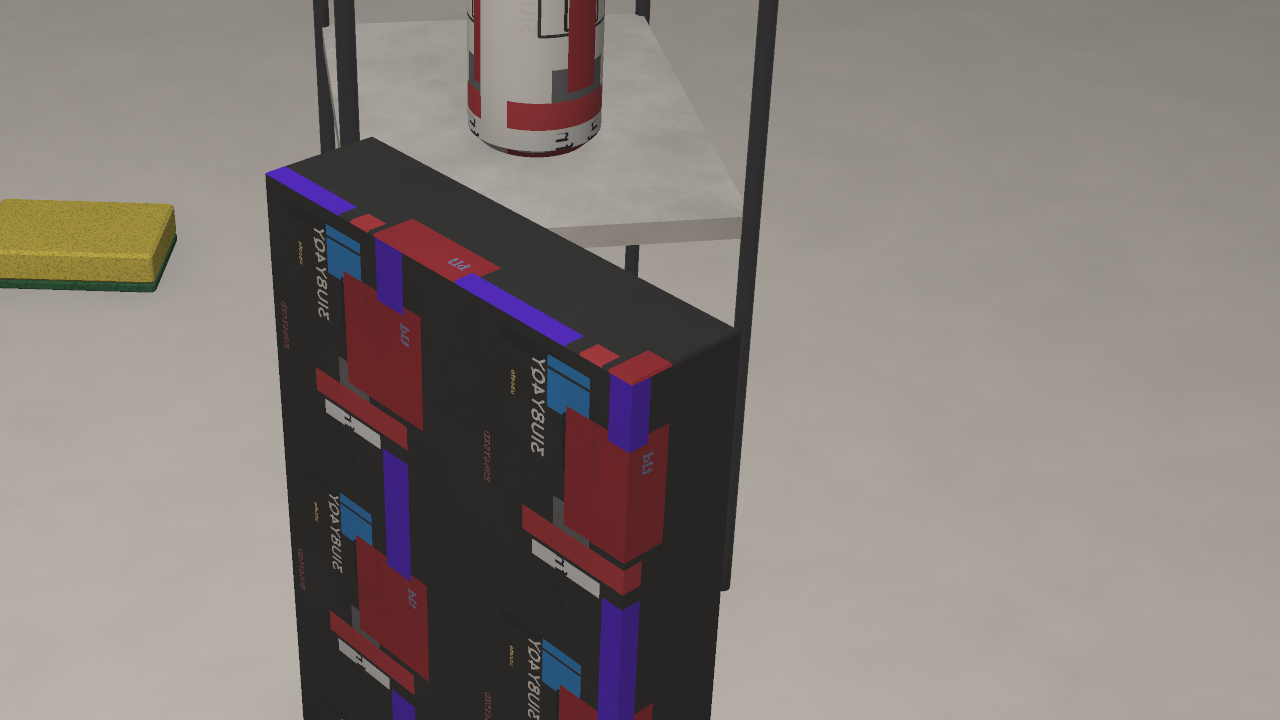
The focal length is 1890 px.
Query: how far is it pixel (436, 619) to the sponge @ (85, 245)
I need it in metres. A rough figure will do.
Result: Approx. 0.54 m
Query: Check whether the distance from the camera to pixel (1105, 134) exceeds 2 m.
Result: No
Query: Quick one: pixel (135, 581) or pixel (489, 537), which is farther out from the camera?
Result: Pixel (135, 581)
